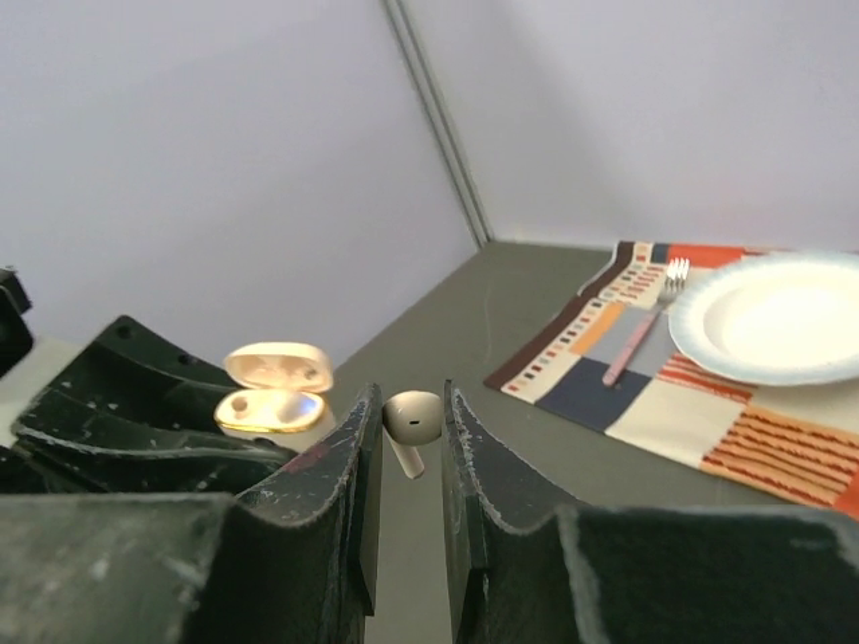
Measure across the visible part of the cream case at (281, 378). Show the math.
Physical size: about 4.2 cm
Endpoints: (270, 439), (288, 342)
Size in the image = sqrt((288 - 270)^2 + (439 - 342)^2) = 99 px
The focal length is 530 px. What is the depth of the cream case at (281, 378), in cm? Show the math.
Distance = focal length * physical size / size in the image = 530 * 4.2 / 99 = 22.5 cm
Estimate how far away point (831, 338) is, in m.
0.47
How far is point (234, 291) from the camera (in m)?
0.75
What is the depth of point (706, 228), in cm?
68.2
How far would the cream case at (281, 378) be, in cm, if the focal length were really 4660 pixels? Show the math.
Distance = focal length * physical size / size in the image = 4660 * 4.2 / 99 = 197.7 cm
